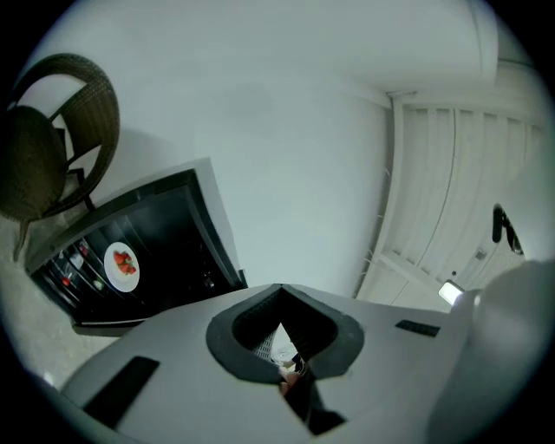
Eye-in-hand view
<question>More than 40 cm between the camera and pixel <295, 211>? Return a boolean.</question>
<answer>true</answer>
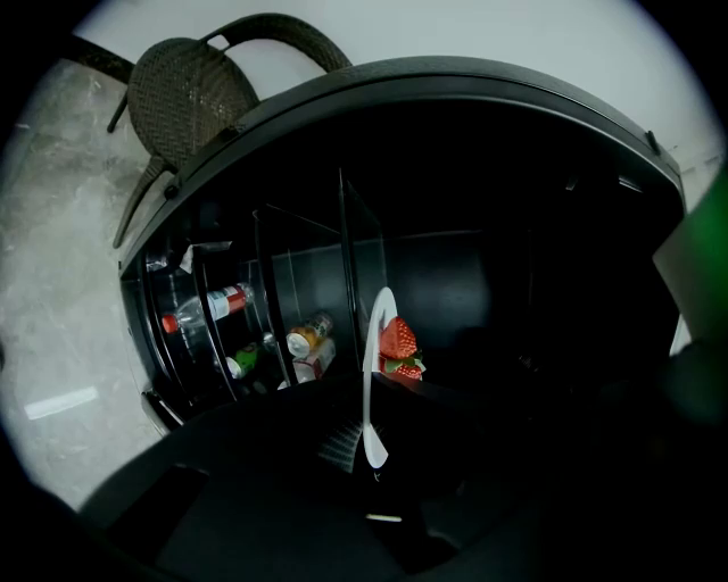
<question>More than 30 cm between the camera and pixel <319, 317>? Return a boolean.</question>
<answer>true</answer>
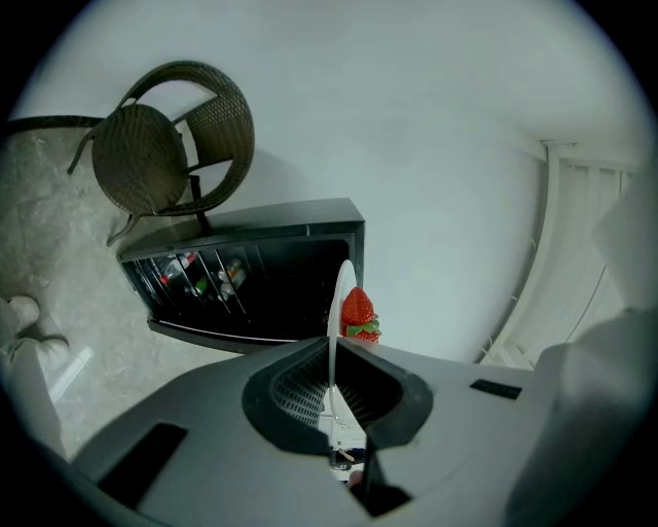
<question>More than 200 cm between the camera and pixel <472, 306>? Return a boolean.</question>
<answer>false</answer>
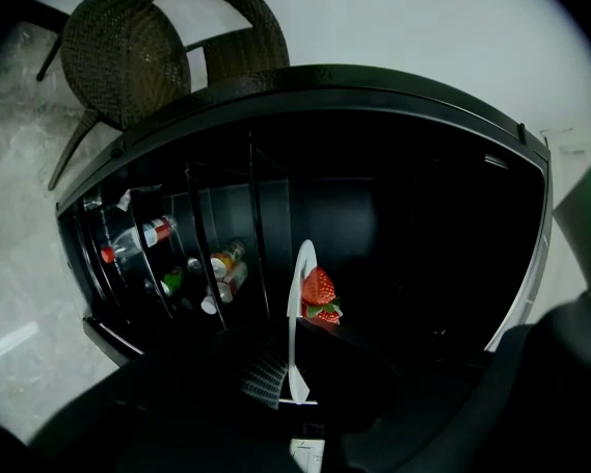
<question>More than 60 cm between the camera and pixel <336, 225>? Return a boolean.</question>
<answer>false</answer>
